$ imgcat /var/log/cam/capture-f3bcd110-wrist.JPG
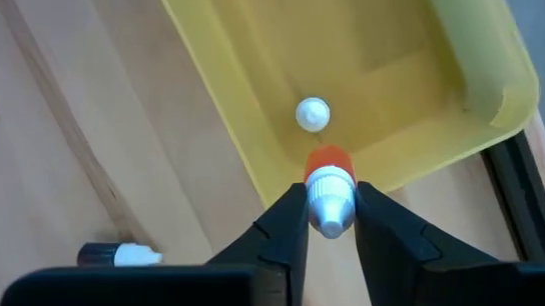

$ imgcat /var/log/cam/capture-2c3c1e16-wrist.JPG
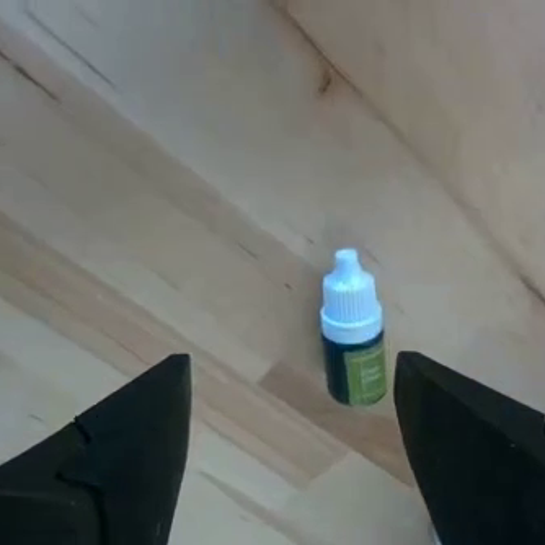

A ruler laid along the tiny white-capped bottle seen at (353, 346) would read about 48mm.
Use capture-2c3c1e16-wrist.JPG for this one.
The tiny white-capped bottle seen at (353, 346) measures 18mm across.
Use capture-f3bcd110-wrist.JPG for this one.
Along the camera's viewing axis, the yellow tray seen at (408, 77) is 201mm out.
